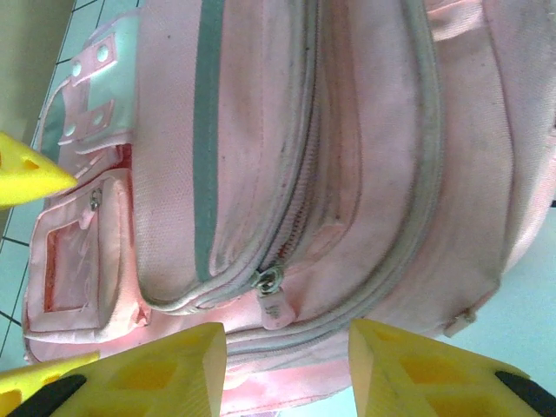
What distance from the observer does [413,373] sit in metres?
0.071

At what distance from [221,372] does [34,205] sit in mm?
540

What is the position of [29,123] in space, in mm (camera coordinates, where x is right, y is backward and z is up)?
(-429, -586, 152)

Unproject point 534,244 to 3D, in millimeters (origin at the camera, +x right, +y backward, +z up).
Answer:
(139, -184, -18)

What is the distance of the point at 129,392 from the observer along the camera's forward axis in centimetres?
6.0

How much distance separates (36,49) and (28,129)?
0.154 m

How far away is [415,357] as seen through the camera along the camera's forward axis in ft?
0.230

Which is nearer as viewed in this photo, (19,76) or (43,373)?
(43,373)

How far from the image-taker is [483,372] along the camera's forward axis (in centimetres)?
6.2

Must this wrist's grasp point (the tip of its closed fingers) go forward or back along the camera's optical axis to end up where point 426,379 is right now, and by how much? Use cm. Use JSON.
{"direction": "back", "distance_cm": 2.2}

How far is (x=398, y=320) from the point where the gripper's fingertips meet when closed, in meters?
0.076

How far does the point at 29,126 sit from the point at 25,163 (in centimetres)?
54.8

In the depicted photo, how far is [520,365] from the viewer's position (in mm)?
176

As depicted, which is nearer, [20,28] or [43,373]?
[43,373]

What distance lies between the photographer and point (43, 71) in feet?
1.972

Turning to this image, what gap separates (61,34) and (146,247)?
624mm

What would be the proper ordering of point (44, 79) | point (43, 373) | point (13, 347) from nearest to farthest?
1. point (43, 373)
2. point (13, 347)
3. point (44, 79)

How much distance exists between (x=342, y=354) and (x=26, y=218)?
53.7 centimetres

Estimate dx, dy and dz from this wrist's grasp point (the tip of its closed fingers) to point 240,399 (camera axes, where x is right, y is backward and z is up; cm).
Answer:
(-2.3, -9.3, -6.8)

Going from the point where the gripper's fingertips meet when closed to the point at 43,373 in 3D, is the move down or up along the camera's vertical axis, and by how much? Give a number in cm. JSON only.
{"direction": "down", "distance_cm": 2.7}

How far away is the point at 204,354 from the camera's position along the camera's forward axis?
73 millimetres

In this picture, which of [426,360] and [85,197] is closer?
[426,360]

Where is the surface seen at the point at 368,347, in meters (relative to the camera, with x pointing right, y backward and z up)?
(0.019, -0.073, -0.029)

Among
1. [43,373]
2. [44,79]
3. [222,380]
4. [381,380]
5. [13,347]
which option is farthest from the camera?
[44,79]

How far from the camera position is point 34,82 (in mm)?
612

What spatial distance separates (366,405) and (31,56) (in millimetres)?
776

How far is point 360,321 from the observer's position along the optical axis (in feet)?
0.280
